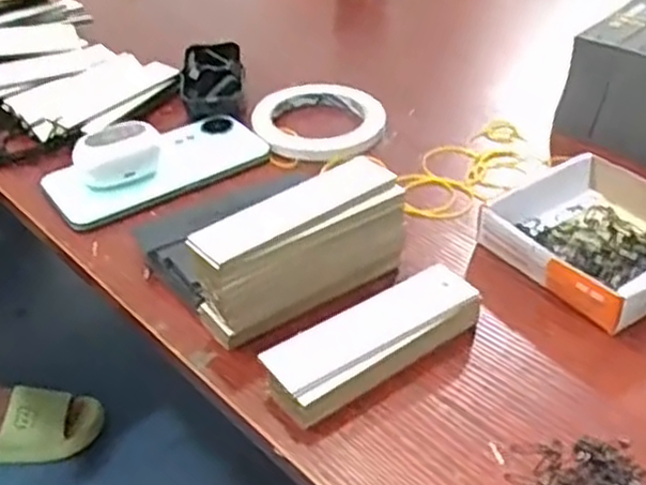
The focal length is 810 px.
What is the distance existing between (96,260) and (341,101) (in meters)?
0.267

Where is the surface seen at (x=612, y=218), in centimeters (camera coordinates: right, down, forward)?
(19.0, -1.6, 54.9)

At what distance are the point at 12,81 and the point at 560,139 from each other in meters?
0.467

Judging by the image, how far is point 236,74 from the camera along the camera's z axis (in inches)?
26.96

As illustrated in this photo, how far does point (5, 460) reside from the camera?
1.260m

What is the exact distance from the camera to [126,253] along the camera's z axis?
1.726ft

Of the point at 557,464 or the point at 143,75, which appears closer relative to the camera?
the point at 557,464

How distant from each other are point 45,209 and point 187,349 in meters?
0.187

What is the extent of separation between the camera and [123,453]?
1230 mm

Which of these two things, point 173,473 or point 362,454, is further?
point 173,473

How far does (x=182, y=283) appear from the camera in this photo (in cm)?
48.4

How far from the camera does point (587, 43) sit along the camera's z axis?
606mm

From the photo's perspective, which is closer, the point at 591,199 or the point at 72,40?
the point at 591,199

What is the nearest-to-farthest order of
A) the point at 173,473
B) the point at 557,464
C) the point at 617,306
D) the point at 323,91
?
the point at 557,464 → the point at 617,306 → the point at 323,91 → the point at 173,473

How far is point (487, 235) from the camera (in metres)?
0.522

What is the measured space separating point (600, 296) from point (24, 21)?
573mm

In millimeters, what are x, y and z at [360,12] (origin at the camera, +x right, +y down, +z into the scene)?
(42, -259, 913)

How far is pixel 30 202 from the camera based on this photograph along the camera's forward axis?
0.582 m

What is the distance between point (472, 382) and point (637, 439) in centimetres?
8.3

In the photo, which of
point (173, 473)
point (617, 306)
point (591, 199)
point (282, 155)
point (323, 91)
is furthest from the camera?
point (173, 473)

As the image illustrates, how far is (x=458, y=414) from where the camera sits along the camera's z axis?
1.381ft

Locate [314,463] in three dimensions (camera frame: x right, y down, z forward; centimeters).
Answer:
(-0.4, 10.8, 39.9)

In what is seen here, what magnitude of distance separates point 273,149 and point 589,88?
0.241 m
